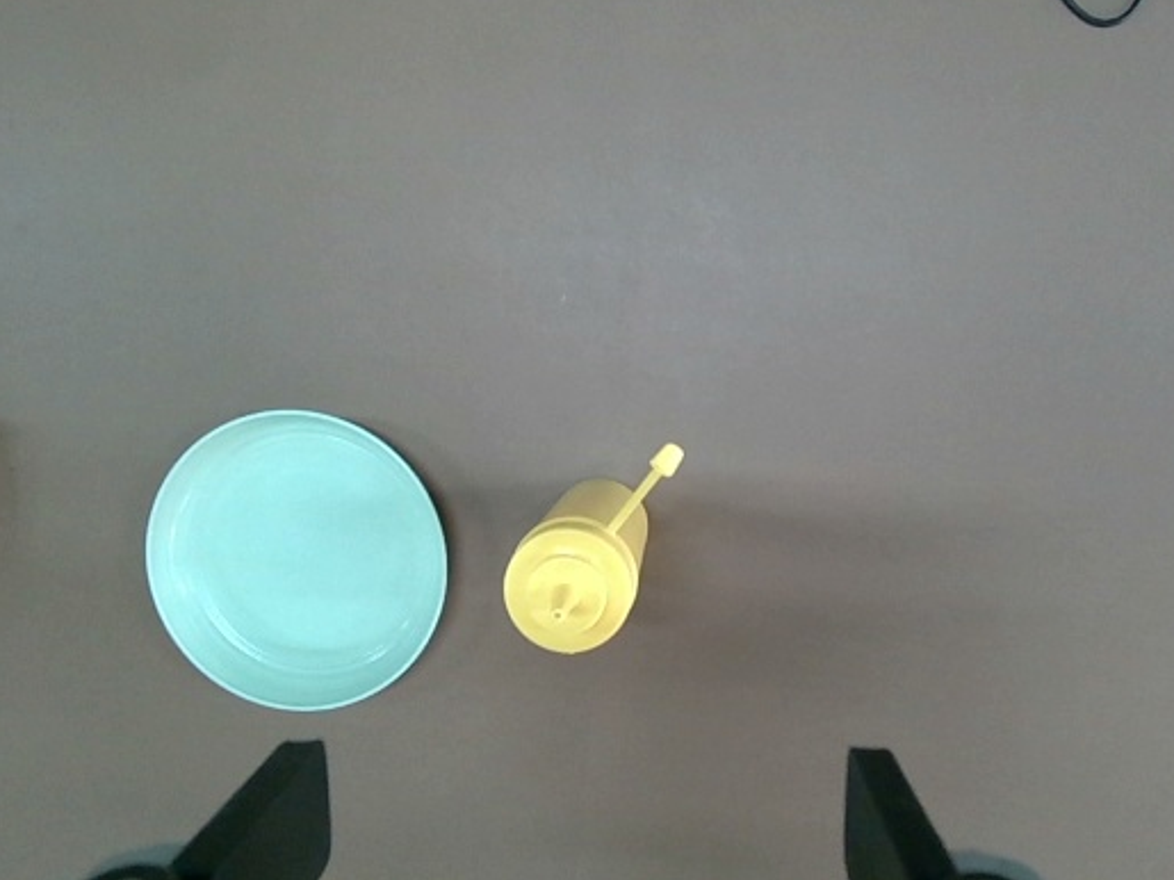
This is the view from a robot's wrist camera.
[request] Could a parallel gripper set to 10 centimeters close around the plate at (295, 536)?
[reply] No
